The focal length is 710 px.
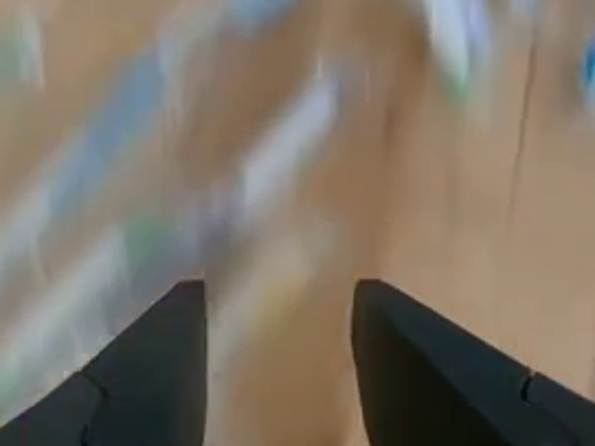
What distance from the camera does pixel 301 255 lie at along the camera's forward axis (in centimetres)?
23.4

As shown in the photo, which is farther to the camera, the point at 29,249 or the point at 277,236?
the point at 277,236

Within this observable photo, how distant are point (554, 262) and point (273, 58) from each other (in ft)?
0.420

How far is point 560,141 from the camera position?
290 millimetres

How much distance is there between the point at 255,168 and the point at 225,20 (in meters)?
0.055

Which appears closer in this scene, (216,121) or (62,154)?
(62,154)

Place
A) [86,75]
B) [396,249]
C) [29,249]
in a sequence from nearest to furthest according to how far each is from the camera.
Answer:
[29,249] < [86,75] < [396,249]

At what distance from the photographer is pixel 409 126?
0.263 m

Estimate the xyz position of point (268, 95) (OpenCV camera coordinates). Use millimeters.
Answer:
(-10, -44, 243)

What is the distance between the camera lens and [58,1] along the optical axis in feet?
0.730

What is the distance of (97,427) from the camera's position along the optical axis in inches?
2.42

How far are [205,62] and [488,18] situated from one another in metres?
0.124

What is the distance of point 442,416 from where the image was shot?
0.253 ft

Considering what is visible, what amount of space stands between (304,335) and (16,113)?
4.42 inches

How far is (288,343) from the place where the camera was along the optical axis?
22.5 cm

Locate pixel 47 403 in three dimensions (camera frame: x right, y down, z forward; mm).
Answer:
(-23, 17, 65)

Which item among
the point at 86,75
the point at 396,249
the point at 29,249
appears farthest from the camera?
the point at 396,249

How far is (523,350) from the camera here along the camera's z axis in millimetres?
258

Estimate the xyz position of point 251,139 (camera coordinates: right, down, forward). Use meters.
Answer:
(-0.016, -0.028, 0.236)

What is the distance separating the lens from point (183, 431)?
0.253ft

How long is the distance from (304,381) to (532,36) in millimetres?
174

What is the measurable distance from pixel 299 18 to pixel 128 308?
0.399ft
